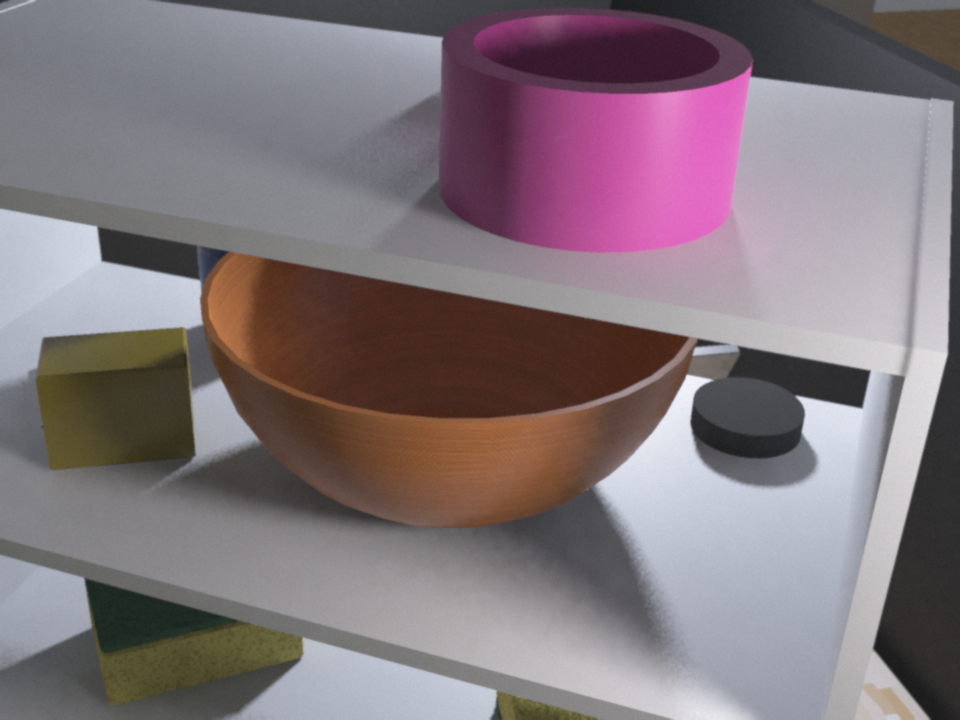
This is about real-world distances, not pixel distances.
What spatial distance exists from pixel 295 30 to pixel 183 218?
217 millimetres

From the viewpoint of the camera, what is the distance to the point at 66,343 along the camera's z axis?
0.52 metres

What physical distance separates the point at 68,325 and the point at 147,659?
171 millimetres

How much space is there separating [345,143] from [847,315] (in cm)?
19.1

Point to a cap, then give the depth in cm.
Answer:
(747, 417), 54.8 cm

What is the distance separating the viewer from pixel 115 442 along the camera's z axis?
1.686 feet

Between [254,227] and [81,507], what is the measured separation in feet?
0.59

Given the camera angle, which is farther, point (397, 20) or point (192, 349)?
point (397, 20)

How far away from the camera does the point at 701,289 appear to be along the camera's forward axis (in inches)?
13.62

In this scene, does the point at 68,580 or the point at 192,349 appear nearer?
the point at 192,349

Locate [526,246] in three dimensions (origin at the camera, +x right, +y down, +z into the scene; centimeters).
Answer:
(1.4, -3.4, 36.7)

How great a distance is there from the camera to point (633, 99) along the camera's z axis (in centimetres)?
34.3

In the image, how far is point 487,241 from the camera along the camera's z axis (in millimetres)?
369

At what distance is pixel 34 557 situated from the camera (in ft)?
1.55

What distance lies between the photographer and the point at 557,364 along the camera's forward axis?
1.851 feet

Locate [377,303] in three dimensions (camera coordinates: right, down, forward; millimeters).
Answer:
(-48, -26, 575)

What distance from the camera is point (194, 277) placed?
1254 mm

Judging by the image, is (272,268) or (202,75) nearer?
(202,75)
